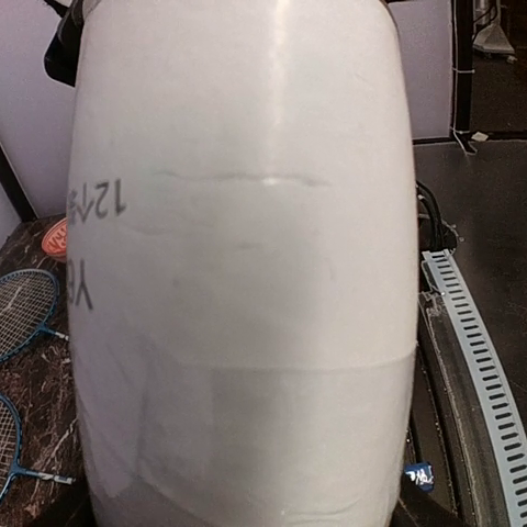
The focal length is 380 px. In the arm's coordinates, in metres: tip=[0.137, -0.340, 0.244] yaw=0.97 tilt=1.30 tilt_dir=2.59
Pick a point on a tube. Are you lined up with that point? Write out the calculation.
Tube: pixel (236, 275)
Going straight down, the gripper lands at: (241, 464)
Gap right in the image ~ 0.013 m
Gap up in the image ~ -0.003 m
Image right, in the arm's axes = (cos(yaw), sin(yaw)) = (cos(0.97), sin(0.97)) = (0.565, 0.825)
Image up, in the arm's axes = (-sin(yaw), cos(yaw)) = (-0.825, 0.565)
Move = gap right * image right + gap up * image up = 0.013 * (0.565, 0.825) + (-0.003) * (-0.825, 0.565) = (0.010, 0.009) m
Goal = tip + move = (0.137, -0.340) + (0.010, 0.009) = (0.147, -0.331) m
Length of the move = sqrt(0.010**2 + 0.009**2) = 0.013 m
Lined up (within 0.02 m)? 0.013 < 0.02, so yes
